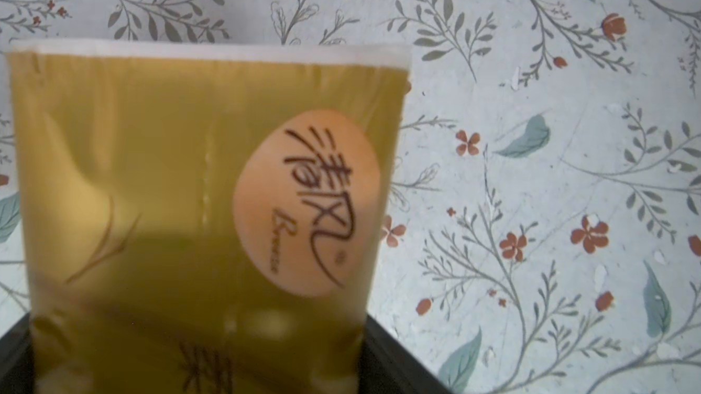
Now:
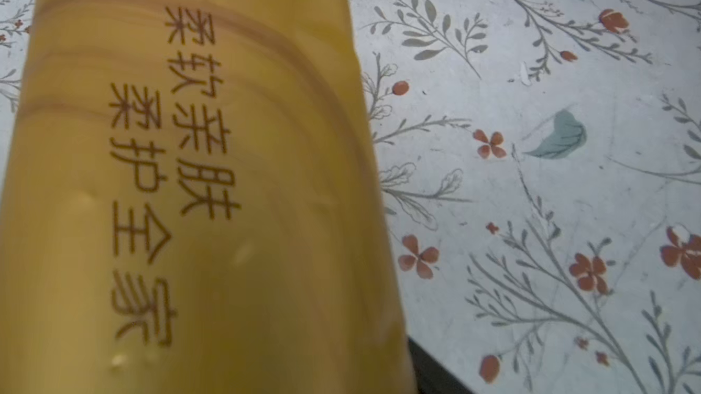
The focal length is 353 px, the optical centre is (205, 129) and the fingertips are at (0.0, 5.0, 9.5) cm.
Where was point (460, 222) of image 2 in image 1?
[428, 207]
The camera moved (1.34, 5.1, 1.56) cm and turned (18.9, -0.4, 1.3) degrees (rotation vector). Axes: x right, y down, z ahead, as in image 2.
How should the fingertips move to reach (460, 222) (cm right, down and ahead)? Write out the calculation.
In image 1: (428, 207)
Lens distortion: small
With the camera's turn undone = (428, 207) rotated by (-18.9, 0.4, -1.3) degrees = (467, 339)
Shift in y = 339 - 222 = 117 px
Pixels from centre = 339 - 129 = 210 px
Depth = (focal length * move down - pixels from centre * move ahead) / shift = (353 * 5.1 - 210 * 1.56) / 117 = (1800.3 - 327.6) / 117 = 1472.7 / 117 = 12.6 cm
Right of the camera ≈ 9.2 cm
Down from the camera ≈ 3.1 cm
Offset = (right, down, depth) - fingertips = (9.2, 3.1, 12.6) - (0.0, 5.0, 9.5) = (9.2, -1.9, 3.1) cm
If I closed now, would that point be between the fingertips? no
